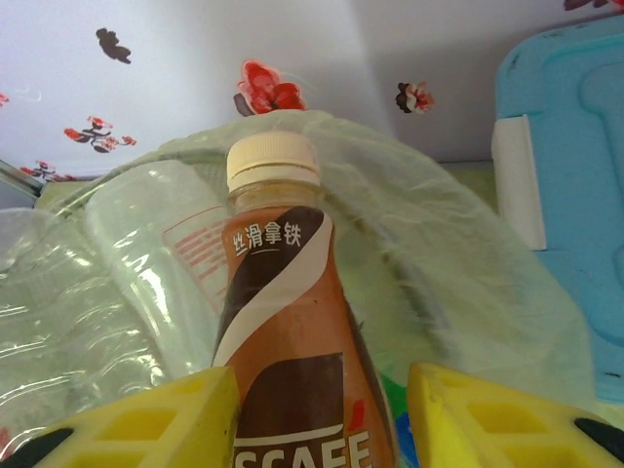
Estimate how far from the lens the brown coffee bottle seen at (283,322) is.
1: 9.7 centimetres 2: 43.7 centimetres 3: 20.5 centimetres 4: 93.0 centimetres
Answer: 1: 9.7 centimetres
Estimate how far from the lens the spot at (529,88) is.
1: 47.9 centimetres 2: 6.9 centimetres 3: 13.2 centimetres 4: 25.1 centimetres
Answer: 4: 25.1 centimetres
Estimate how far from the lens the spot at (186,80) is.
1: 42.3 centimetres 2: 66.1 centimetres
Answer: 1: 42.3 centimetres
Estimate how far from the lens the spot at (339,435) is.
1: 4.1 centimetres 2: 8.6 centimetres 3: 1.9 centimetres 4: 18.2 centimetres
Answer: 2: 8.6 centimetres
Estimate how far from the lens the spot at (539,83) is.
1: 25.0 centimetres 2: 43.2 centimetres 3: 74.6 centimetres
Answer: 1: 25.0 centimetres
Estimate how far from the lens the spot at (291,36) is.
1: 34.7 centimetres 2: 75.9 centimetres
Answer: 1: 34.7 centimetres
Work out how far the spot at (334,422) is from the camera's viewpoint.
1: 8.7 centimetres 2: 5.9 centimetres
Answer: 1: 8.7 centimetres
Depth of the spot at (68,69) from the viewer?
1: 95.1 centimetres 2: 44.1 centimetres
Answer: 2: 44.1 centimetres
